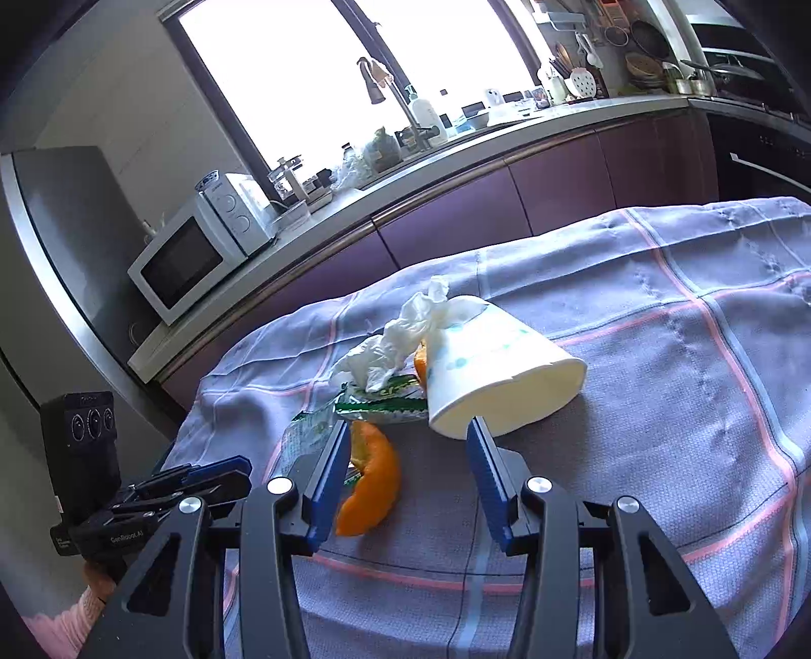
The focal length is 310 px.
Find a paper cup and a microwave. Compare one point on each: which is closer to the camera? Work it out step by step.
Paper cup: at (491, 367), depth: about 14.0 cm
Microwave: at (223, 223), depth: about 69.7 cm
Compare the depths: 14.0 < 69.7
Closer to the camera: paper cup
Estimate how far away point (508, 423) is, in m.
0.150
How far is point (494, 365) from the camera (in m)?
0.141
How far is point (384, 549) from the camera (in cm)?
14.4
